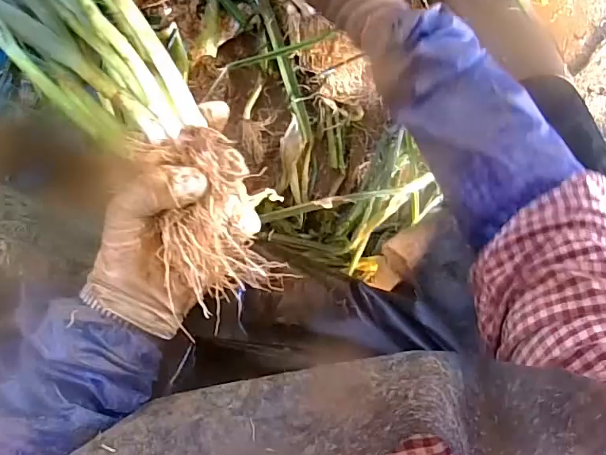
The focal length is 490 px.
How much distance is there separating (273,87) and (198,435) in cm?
49.8

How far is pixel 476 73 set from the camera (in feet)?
1.154

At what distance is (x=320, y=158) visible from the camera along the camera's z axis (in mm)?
653

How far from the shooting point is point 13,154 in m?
0.553

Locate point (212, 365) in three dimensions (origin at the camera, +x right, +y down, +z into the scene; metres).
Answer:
(-0.073, 0.112, 0.380)

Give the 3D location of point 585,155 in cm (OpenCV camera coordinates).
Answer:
(26.8, -7.6, 40.0)

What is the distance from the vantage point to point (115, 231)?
278 mm

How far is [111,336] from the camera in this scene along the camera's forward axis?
27.6cm

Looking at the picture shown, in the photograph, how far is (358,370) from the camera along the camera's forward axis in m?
0.254

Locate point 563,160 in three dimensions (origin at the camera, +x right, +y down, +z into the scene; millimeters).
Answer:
(191, -54, 316)

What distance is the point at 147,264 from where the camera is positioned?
288 mm

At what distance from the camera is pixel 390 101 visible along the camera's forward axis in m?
0.383

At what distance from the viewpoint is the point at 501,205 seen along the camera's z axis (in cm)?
33.2

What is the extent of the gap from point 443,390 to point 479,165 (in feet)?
0.643

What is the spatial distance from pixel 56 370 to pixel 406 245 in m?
0.354
